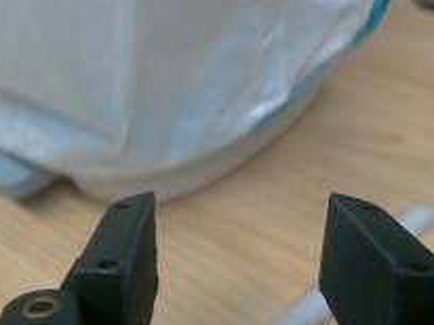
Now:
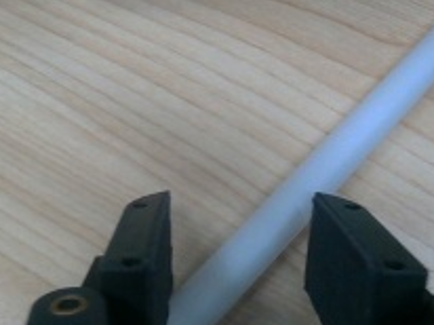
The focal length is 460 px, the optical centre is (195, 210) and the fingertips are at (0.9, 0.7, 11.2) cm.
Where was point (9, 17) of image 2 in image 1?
[55, 236]
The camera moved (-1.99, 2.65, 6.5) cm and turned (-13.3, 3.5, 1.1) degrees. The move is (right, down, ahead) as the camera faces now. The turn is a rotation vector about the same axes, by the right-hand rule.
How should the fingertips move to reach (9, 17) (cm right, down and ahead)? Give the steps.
Same point in image 1: (55, 236)
Lens distortion: small
With the camera's turn undone = (55, 236) rotated by (13.3, -3.5, -1.1) degrees = (21, 131)
Parallax in y = 131 - 17 = 114 px
Pixels from centre = 131 - 210 = -79 px
Depth = (focal length · move down - pixels from centre · move ahead) / parallax = (460 · 2.65 - (-79) · 6.5) / 114 = (1219 - (-513.5)) / 114 = 1732.5 / 114 = 15.2 cm
Right of the camera = (x - centre x) · depth / focal length = (9 - 195) · 15.2 / 460 = -6.1 cm
Down from the camera = (y - centre y) · depth / focal length = (17 - 210) · 15.2 / 460 = -6.4 cm
From the fingertips = (right, down, depth) - fingertips = (-6.1, -6.4, 15.2) - (0.9, 0.7, 11.2) = (-7.0, -7.1, 4.0) cm
Between the fingers? no
